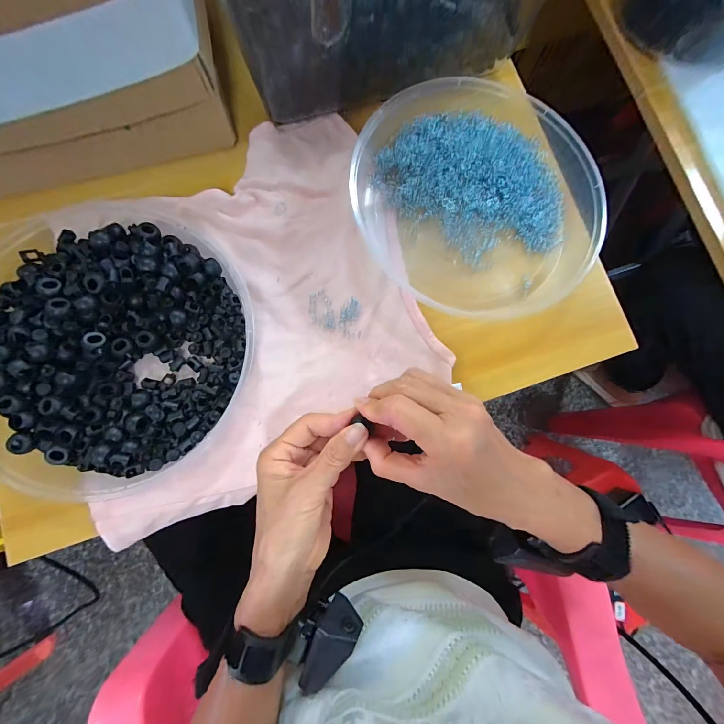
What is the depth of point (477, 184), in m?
0.281
